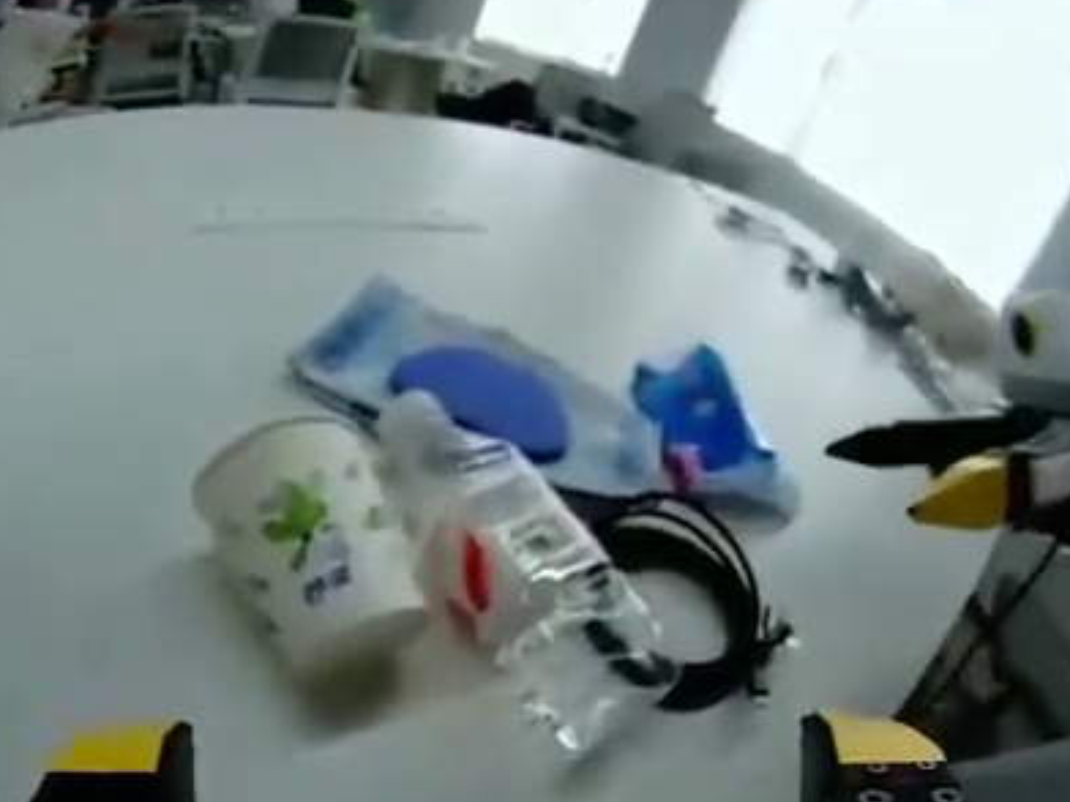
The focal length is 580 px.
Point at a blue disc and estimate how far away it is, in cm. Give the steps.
Location: (487, 394)
Endpoints: (407, 357), (568, 431)
Size in the image = √((568 - 407)² + (431 - 357)²) = 177 px
Actual size ≈ 10.7 cm
Depth = focal length × actual size / size in the image = 580 × 10.7 / 177 = 35.1 cm
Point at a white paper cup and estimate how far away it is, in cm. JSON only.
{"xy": [293, 503], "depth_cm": 18.7}
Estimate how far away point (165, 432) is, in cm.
26.7
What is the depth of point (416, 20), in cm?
386.5
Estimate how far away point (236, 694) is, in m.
0.192
